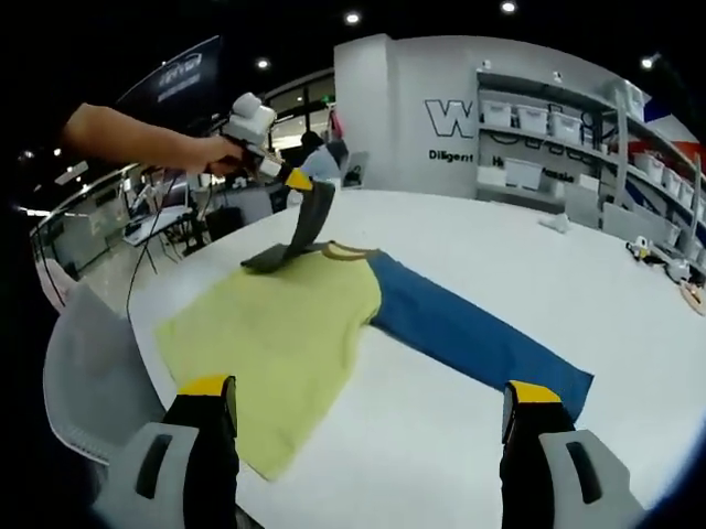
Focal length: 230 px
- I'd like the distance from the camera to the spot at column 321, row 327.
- Depth: 12.3in.
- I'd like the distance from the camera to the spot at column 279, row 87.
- Depth: 115.9in.
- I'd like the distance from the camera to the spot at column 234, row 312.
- Depth: 13.6in.
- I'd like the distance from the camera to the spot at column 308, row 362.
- Depth: 10.2in.
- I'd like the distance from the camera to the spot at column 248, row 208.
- Depth: 89.8in.
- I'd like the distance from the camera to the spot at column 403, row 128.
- Depth: 92.1in.
